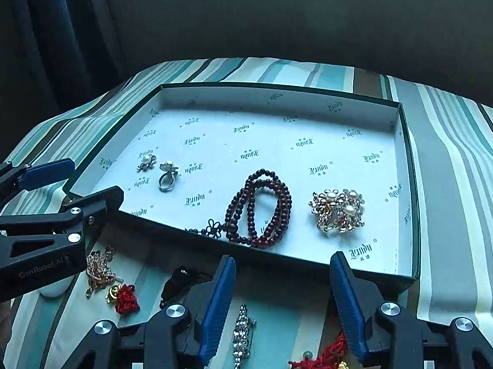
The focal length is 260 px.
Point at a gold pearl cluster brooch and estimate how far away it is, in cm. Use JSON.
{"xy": [339, 210], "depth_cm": 19.6}
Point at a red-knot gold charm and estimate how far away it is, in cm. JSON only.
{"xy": [123, 297], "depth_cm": 15.6}
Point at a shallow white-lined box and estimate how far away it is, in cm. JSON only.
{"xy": [406, 185], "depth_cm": 20.2}
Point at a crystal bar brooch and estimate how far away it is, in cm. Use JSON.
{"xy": [241, 336], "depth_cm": 14.5}
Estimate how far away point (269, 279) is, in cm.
17.6
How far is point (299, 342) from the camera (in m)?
0.148
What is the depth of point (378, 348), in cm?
6.3
